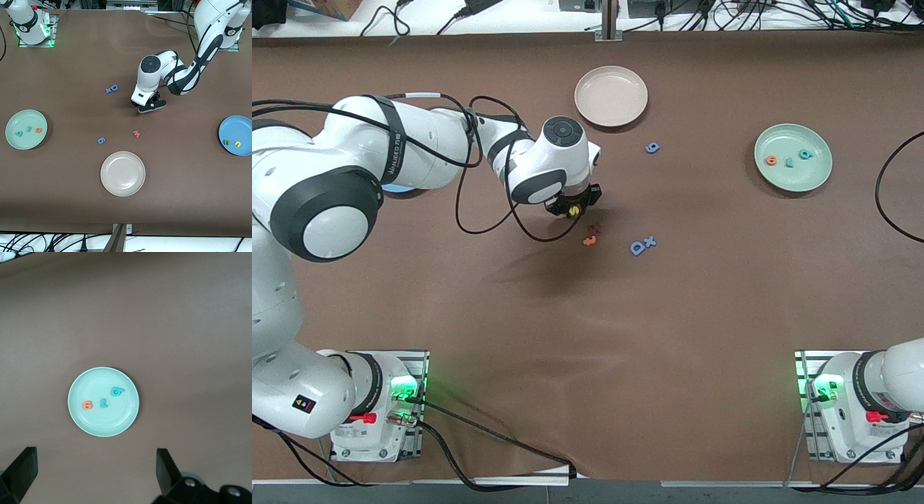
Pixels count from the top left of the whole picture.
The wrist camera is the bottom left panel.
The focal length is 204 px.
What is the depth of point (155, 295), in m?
0.54
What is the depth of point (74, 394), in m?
0.58
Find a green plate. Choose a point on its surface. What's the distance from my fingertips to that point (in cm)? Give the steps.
Where the fingertips would meet: pixel (98, 452), depth ≈ 16.4 cm
Green plate: pixel (101, 384), depth ≈ 57.9 cm
Ahead = object depth − fingertip depth = 57.9 − 16.4 = 41.5 cm
Right of the fingertips ≈ -2.0 cm
Down from the fingertips ≈ -4.5 cm
Total distance = √(ahead² + right² + down²) = √(41.5² + (-2.0)² + (-4.5)²) = 41.8 cm
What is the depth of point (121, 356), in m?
0.57
